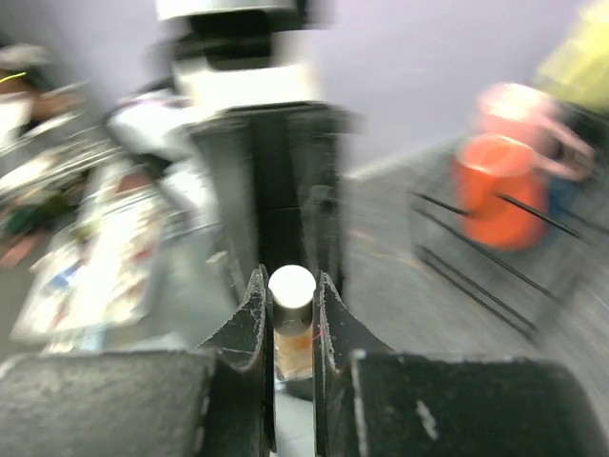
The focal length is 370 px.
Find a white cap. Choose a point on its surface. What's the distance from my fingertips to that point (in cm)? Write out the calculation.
Where the fingertips would meet: at (297, 281), depth: about 14.9 cm
White cap: at (292, 285), depth: about 12.3 cm
Ahead = object depth - fingertip depth = 12.3 - 14.9 = -2.6 cm
Right of the fingertips: about -0.1 cm
Down from the fingertips: about -0.2 cm
Distance = sqrt(ahead^2 + right^2 + down^2) = sqrt((-2.6)^2 + (-0.1)^2 + (-0.2)^2) = 2.6 cm
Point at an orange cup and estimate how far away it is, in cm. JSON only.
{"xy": [496, 166], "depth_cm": 38.0}
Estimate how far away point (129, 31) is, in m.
0.57
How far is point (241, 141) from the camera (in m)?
0.17
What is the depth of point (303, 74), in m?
0.18
